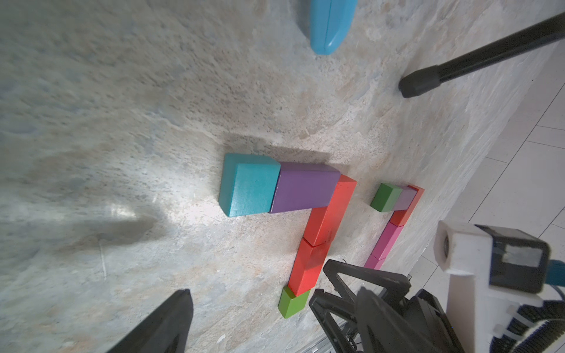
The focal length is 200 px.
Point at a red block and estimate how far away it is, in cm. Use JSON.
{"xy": [324, 221], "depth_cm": 16.5}
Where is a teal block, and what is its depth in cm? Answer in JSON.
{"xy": [250, 174], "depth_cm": 10.3}
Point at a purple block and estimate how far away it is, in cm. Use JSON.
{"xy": [307, 183], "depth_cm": 13.1}
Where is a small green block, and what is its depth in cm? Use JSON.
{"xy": [291, 304], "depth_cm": 19.9}
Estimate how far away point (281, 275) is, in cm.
19.1
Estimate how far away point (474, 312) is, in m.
0.128
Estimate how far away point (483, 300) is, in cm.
12.7
